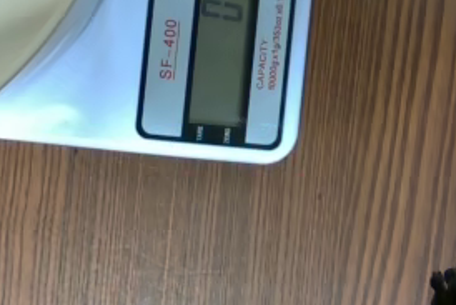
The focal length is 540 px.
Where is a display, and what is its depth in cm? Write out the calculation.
Pixel: (218, 80)
Endpoints: (195, 55), (250, 60)
Apparent span = √((250 − 195)² + (60 − 55)²) = 55 px
Actual span ≈ 2.1 cm
Distance = focal length × actual span ÷ apparent span = 540 × 2.1 ÷ 55 = 20.6 cm
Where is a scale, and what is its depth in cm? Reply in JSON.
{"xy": [173, 79], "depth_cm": 20.2}
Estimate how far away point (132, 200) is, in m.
0.225
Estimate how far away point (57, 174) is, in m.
0.225
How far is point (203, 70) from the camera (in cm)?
20.4
